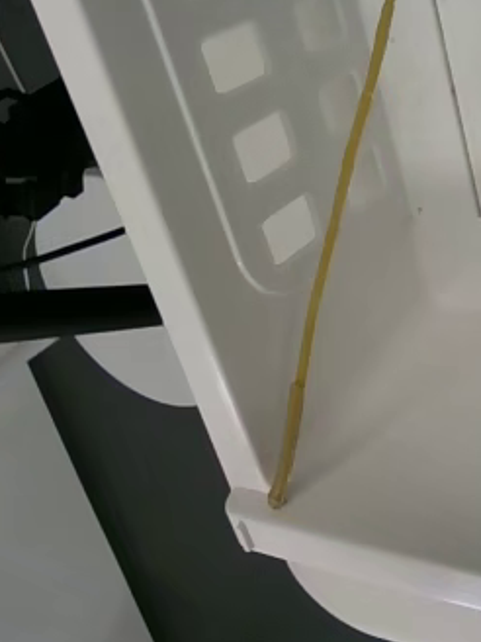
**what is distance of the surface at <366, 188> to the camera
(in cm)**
24.4 cm

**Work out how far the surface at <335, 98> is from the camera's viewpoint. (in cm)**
23.0 cm

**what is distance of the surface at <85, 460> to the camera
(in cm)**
221.9 cm

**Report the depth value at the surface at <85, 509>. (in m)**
2.266 m

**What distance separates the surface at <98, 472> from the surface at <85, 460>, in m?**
0.051 m

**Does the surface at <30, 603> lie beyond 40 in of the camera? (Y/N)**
Y

